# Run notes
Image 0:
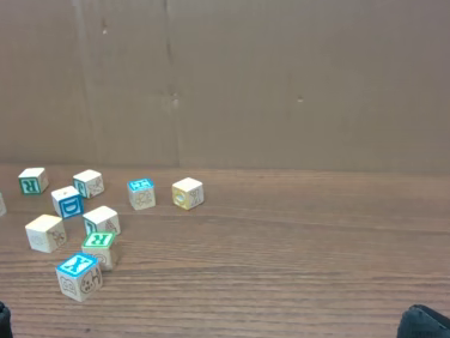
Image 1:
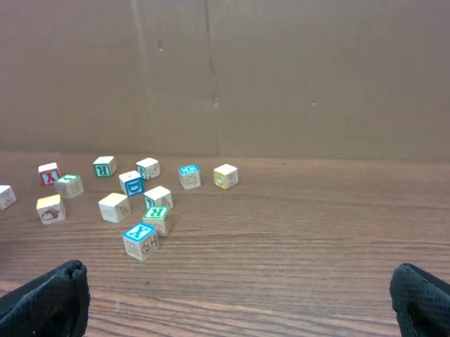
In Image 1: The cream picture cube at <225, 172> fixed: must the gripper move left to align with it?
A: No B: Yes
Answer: B
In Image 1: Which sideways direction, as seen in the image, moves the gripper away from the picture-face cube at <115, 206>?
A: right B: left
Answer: A
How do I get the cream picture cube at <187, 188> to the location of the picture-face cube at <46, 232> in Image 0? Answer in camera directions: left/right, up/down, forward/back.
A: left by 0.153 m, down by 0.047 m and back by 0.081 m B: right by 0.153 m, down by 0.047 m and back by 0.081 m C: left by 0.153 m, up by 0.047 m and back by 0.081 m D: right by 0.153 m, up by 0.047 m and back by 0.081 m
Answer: A
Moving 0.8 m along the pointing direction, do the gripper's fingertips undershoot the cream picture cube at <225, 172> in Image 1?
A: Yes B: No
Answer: B
